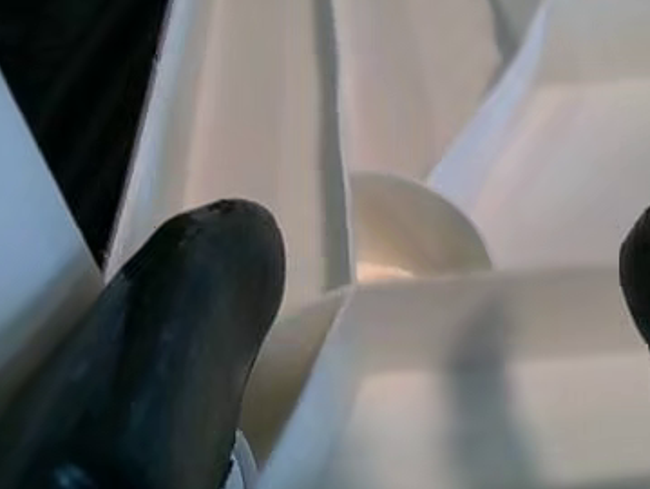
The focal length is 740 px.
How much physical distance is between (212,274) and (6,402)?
23mm

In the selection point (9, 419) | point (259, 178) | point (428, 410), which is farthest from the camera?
point (259, 178)

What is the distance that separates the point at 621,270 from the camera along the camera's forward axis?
0.320 ft

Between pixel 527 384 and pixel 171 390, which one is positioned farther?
pixel 527 384

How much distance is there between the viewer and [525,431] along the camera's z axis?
129 mm

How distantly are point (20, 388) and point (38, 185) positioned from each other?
0.067 feet

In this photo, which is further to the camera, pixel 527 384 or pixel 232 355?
pixel 527 384

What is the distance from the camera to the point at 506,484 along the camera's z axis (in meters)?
0.123

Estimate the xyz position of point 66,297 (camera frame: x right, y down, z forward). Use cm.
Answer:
(-2.6, 0.5, 7.9)

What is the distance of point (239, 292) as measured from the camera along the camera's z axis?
8.5cm

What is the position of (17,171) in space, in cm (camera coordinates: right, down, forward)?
(-3.1, -0.7, 7.7)

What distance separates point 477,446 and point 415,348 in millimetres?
20

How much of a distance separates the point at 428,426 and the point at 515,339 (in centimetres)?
2.3

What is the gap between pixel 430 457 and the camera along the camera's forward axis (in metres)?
0.128

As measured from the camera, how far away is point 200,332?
0.245ft

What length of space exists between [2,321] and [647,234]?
76 mm

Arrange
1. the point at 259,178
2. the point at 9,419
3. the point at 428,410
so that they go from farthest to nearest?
1. the point at 259,178
2. the point at 428,410
3. the point at 9,419

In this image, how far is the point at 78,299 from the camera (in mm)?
81

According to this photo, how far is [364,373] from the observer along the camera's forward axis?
0.138 metres

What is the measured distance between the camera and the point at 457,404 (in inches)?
5.27

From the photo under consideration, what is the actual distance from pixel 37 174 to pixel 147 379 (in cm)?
2.7

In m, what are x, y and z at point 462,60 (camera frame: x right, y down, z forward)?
(0.039, -0.052, 0.204)

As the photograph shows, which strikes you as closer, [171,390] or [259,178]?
[171,390]
